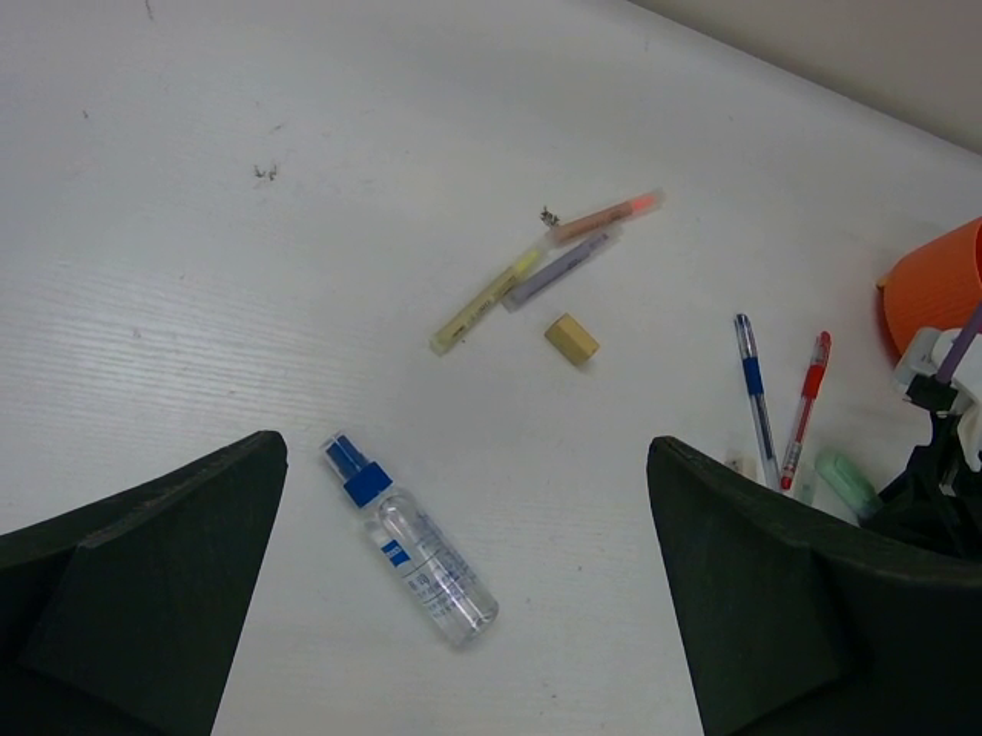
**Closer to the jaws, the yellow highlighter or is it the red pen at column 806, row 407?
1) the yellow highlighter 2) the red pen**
1)

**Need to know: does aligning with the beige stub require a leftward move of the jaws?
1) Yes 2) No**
2)

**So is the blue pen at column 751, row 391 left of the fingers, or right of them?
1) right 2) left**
1)

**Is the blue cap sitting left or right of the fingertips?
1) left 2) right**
1)

